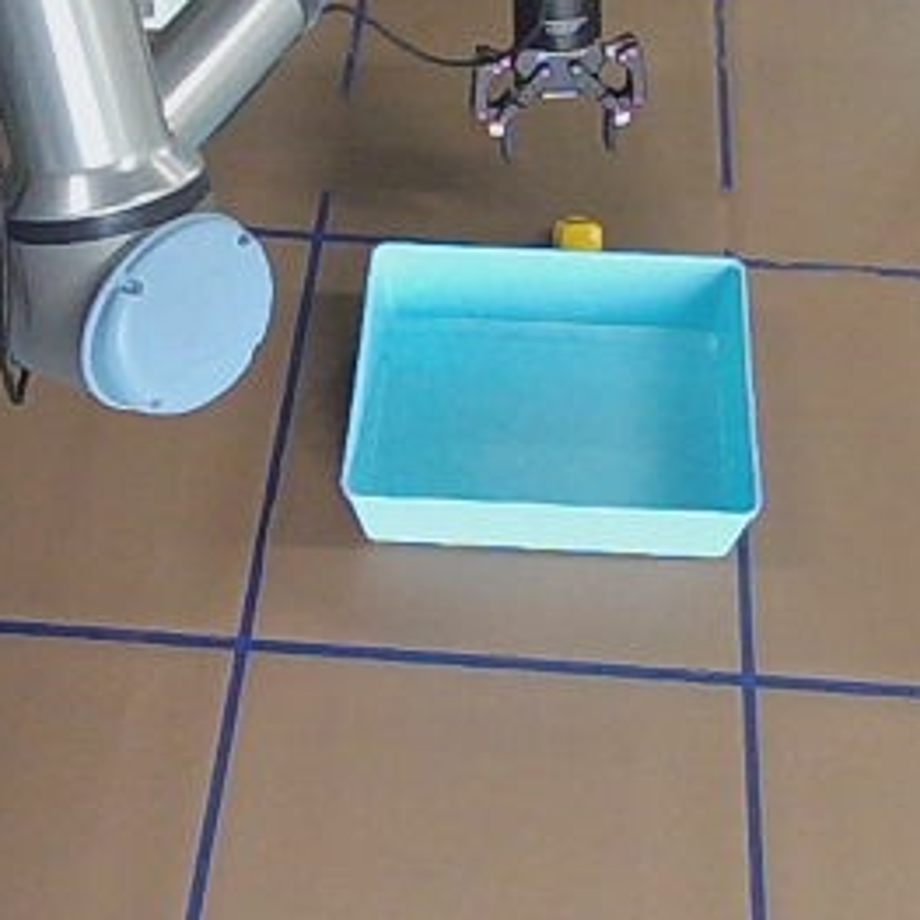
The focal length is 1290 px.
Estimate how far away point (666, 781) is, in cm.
96.2
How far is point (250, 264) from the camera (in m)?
0.73
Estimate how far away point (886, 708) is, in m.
0.99
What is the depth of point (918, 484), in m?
1.10
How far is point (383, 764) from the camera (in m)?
0.97
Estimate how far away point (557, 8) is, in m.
1.02
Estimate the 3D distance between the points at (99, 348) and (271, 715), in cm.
42.4
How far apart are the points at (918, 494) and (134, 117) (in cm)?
73.9
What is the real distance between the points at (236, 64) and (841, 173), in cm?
66.7
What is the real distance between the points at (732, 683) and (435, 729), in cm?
23.3
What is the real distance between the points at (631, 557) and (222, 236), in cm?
50.8
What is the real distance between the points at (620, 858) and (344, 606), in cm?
28.4
